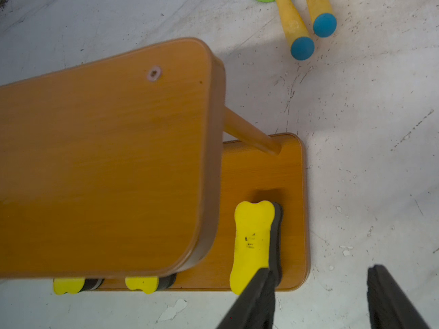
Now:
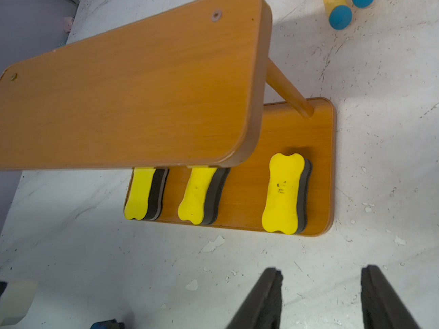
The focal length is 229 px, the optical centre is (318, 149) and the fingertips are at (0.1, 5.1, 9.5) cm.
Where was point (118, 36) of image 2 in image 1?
[21, 92]
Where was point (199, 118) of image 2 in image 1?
[137, 211]
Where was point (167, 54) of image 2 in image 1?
[90, 120]
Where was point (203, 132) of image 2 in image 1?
[144, 230]
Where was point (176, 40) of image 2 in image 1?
[103, 102]
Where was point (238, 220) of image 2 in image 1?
[201, 279]
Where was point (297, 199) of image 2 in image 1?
[269, 252]
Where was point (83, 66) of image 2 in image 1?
out of view
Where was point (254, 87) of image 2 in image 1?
[208, 168]
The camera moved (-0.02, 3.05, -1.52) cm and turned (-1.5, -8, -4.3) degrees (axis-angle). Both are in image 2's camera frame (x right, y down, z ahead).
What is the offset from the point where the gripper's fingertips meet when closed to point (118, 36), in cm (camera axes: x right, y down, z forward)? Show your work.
Match in image 1: (21, 92)
Lens distortion: small, but non-square pixels can throw off triangulation
Depth ≈ 16.2 cm
Right of the camera ≈ -14.3 cm
Down from the camera ≈ -7.5 cm
Offset = (right, down, depth) - fingertips = (-14.3, -7.5, 16.2) - (0.1, 5.1, 9.5) = (-14.4, -12.6, 6.7) cm
Is that point where the fingertips would close? no
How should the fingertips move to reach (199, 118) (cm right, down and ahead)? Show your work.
Match in image 1: (137, 211)
Lens distortion: small
Without the rotation = (137, 211) rotated by (1.5, 8, 4.3) degrees = (181, 188)
Shift in y = 188 - 118 = 70 px
Pixels from centre = 188 - 149 = 39 px
Depth = (focal length * move down - pixels from centre * move ahead) / shift = (229 * 3.05 - 39 * (-1.52)) / 70 = (698.45 - (-59.28)) / 70 = 757.73 / 70 = 10.8 cm
Right of the camera ≈ -5.6 cm
Down from the camera ≈ -1.3 cm
Offset = (right, down, depth) - fingertips = (-5.6, -1.3, 10.8) - (0.1, 5.1, 9.5) = (-5.7, -6.4, 1.3) cm
Is that point where the fingertips would close? no
